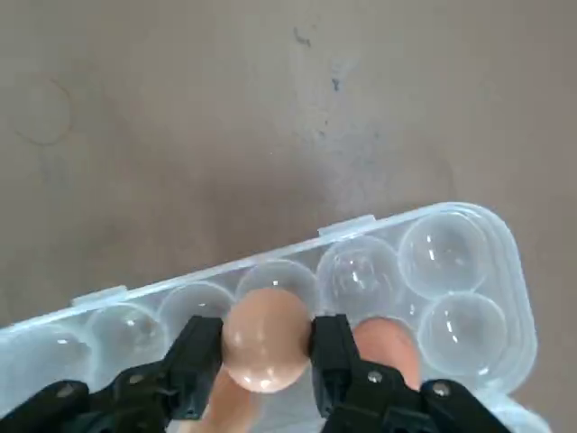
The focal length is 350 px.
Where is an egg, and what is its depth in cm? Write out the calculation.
Location: (267, 327)
Opposite edges: (266, 288), (266, 392)
Apparent span = 392 − 288 = 104 px
Physical span ≈ 3.9 cm
Distance from the camera = focal length × physical span / apparent span = 350 × 3.9 / 104 = 13.1 cm
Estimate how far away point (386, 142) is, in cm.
21.5
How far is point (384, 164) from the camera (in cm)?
21.7
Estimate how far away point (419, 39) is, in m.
0.209
